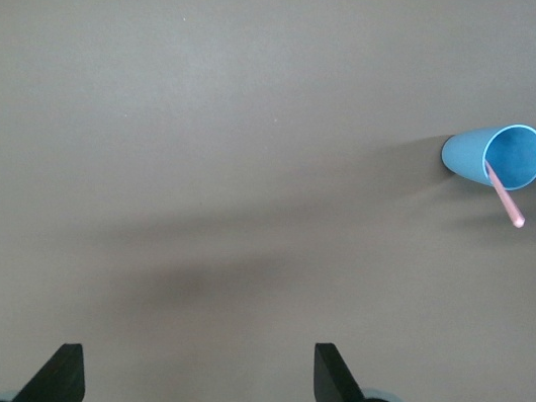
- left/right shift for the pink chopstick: 296 millimetres to the right
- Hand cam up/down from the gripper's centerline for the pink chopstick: up
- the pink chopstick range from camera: 386 millimetres
